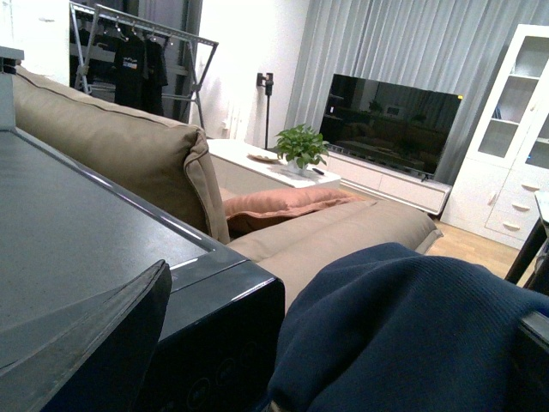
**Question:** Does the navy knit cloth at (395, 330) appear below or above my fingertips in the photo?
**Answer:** below

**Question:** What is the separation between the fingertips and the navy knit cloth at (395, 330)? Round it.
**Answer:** about 0.03 meters

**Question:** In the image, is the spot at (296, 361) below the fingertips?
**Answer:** yes

